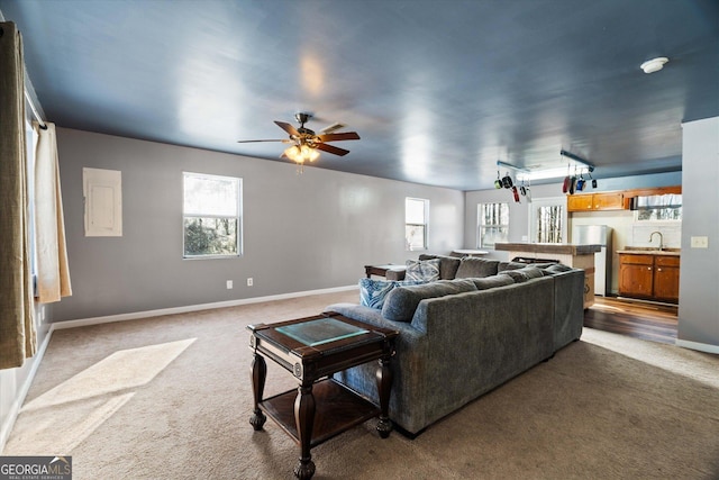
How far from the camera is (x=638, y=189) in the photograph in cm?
623

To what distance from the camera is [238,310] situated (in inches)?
193

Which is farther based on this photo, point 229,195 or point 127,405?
point 229,195

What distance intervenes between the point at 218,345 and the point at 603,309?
5606 mm

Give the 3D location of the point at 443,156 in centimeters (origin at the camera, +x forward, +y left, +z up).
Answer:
(522, -131, 130)

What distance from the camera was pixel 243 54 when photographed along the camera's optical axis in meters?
2.28

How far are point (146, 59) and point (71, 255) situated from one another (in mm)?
2963

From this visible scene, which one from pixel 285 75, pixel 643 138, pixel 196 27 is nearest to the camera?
pixel 196 27

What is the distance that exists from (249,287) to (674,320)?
6152 mm

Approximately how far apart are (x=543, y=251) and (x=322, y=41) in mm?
4443

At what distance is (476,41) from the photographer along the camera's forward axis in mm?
2090

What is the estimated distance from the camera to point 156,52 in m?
2.27

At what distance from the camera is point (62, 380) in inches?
105

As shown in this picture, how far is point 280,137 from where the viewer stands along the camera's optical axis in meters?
4.32

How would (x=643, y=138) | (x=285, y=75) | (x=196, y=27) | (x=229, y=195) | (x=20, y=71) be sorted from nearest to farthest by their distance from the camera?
(x=20, y=71), (x=196, y=27), (x=285, y=75), (x=643, y=138), (x=229, y=195)

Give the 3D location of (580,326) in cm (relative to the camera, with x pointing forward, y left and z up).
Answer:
(372, -247, -97)

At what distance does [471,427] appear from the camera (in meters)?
2.05

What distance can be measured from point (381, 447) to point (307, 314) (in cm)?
299

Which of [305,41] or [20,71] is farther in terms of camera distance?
[305,41]

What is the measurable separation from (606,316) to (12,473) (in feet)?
20.2

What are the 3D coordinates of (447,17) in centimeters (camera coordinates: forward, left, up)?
(186, -49, 124)

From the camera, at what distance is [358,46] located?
216cm

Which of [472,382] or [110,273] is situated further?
[110,273]
